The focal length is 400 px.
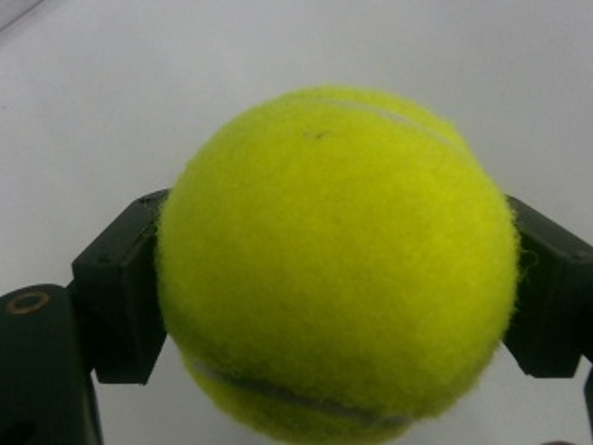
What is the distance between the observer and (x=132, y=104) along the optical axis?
17.1cm

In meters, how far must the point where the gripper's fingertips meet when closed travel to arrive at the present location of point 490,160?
0.090

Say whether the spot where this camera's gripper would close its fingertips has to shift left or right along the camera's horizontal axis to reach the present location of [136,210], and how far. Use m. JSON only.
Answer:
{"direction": "left", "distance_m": 0.045}

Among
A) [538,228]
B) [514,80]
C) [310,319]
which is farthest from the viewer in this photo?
[514,80]

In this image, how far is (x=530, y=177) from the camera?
158 mm

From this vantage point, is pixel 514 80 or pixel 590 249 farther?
pixel 514 80

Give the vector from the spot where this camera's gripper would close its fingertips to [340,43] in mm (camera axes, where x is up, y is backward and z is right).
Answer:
(82, -54, 10)

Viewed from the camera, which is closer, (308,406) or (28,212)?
(308,406)

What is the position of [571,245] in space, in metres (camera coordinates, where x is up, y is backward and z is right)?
(-0.004, -0.078, 0.053)

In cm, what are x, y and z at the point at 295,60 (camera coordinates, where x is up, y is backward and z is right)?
(6.7, -16.7, 0.0)

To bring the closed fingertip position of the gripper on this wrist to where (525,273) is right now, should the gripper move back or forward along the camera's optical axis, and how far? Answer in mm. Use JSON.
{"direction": "back", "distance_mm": 29}

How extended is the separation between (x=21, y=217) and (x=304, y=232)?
16.1 cm

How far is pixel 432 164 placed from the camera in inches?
2.64

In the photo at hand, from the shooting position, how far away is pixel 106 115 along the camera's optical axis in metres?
0.171

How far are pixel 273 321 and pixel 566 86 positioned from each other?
6.36 inches

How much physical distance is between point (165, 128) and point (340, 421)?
141mm

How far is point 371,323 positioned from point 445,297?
0.51 inches

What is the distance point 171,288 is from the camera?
0.239ft

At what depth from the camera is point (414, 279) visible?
62mm

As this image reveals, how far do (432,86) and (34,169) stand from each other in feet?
0.563

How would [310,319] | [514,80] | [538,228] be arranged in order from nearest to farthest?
1. [310,319]
2. [538,228]
3. [514,80]

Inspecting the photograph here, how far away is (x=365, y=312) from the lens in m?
0.061

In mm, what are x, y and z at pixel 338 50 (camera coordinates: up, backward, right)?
(71, -166, 17)

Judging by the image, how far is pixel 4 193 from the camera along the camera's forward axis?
17.2cm

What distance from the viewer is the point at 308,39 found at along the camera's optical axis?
0.549 feet

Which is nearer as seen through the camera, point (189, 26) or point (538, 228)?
point (538, 228)

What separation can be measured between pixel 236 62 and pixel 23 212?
112 mm
